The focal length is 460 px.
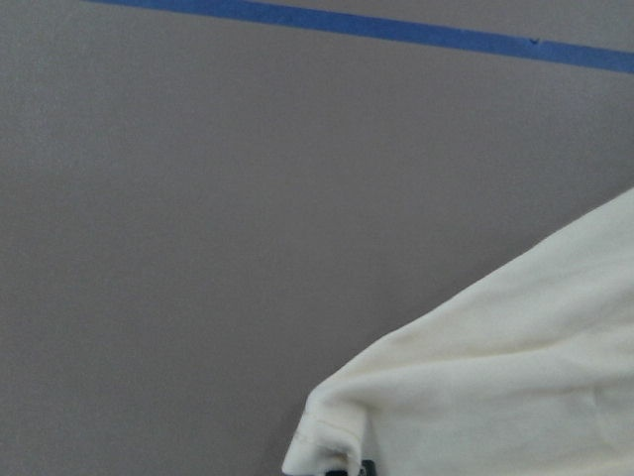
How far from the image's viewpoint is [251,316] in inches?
6.64

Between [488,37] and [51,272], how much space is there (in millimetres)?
200

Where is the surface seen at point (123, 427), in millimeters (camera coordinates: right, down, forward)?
(-67, 65, 159)

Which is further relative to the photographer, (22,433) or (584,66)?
(584,66)

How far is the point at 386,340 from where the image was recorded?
0.16 metres

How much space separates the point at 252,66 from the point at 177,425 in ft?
0.46

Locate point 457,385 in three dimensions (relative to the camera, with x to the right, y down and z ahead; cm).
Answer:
(4.7, 4.9, 15.6)

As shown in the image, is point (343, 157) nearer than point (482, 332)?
No

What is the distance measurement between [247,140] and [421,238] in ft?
0.26

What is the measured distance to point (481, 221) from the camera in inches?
7.02

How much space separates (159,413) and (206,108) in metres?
0.12

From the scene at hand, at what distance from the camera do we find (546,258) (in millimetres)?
169

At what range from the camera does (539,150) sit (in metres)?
0.18

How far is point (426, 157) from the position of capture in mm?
184

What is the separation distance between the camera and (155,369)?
164mm

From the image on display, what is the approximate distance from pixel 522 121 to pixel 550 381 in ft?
0.33

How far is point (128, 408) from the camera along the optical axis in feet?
0.53

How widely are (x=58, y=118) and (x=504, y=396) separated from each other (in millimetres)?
198

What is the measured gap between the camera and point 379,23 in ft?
0.65

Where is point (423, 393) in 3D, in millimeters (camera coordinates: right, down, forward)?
(36, 51, 156)

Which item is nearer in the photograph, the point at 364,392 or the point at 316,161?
the point at 364,392
